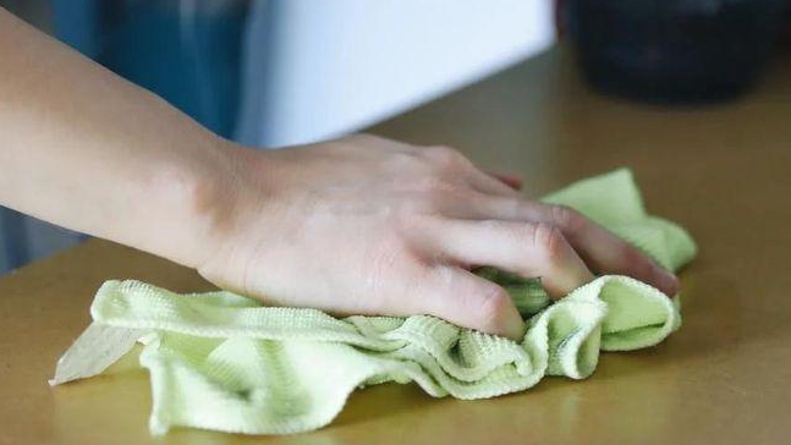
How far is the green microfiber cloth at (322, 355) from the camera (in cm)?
57.3
